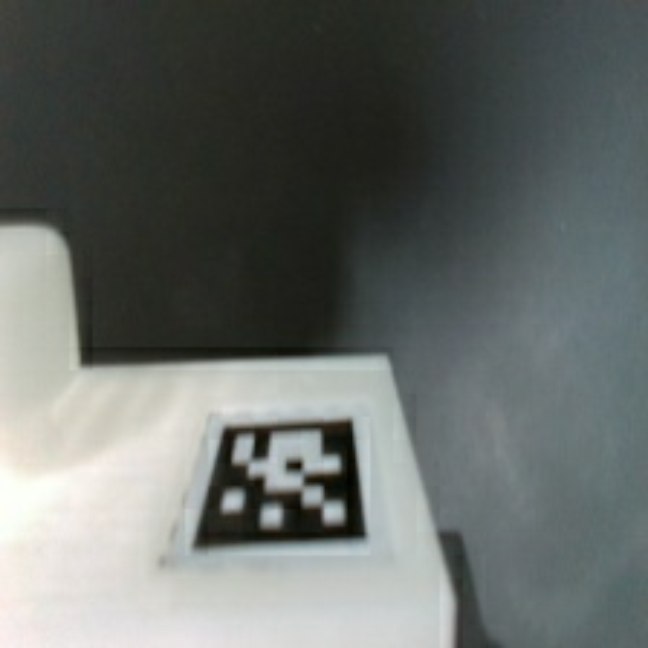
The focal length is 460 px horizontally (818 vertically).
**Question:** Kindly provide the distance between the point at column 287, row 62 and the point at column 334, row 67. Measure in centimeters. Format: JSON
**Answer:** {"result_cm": 1.0}

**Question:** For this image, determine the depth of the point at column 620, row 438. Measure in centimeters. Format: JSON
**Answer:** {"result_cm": 12.1}

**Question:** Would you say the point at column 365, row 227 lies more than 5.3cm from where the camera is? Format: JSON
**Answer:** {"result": true}

